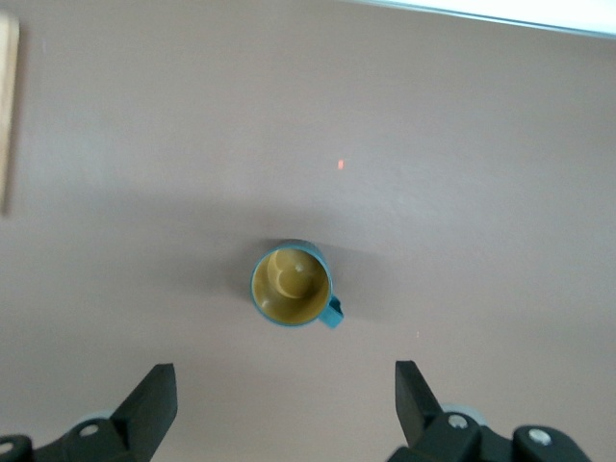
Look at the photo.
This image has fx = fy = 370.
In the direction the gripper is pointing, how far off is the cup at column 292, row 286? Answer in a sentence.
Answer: The along-axis distance from the fingertips to the cup at column 292, row 286 works out to 11 in.
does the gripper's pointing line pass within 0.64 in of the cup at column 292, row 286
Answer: No
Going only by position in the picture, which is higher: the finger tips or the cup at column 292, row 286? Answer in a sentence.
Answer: In the picture, the cup at column 292, row 286 appears higher than the finger tips.
